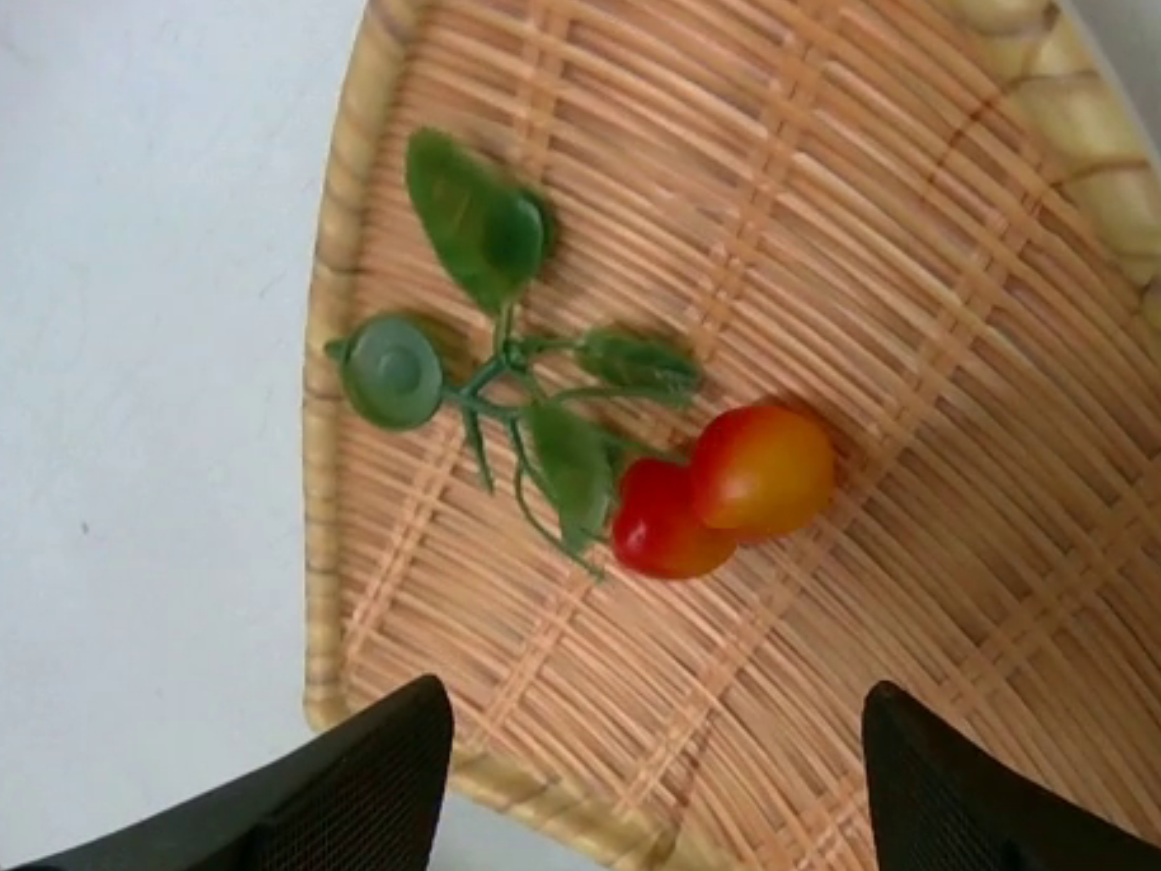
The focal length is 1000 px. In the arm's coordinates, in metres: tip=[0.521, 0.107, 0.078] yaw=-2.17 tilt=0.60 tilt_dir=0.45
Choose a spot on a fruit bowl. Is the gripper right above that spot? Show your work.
Fruit bowl: at (1002, 544)
Going straight down, the gripper lands at: (815, 529)
Offset right in the image ≈ 0.035 m
Offset up in the image ≈ 0.012 m
Image right, in the arm's axes = (cos(yaw), sin(yaw)) = (cos(-2.17), sin(-2.17)) = (-0.564, -0.826)
Image up, in the arm's axes = (-sin(yaw), cos(yaw)) = (0.826, -0.564)
Move = offset right × image right + offset up × image up = 0.035 × (-0.564, -0.826) + 0.012 × (0.826, -0.564) = (-0.010, -0.036) m
New position = tip + move = (0.521, 0.107) + (-0.010, -0.036) = (0.511, 0.071) m
Length of the move = √((-0.010)² + (-0.036)²) = 0.037 m
Lined up (within 0.02 m)? 0.037 ≥ 0.02, so no
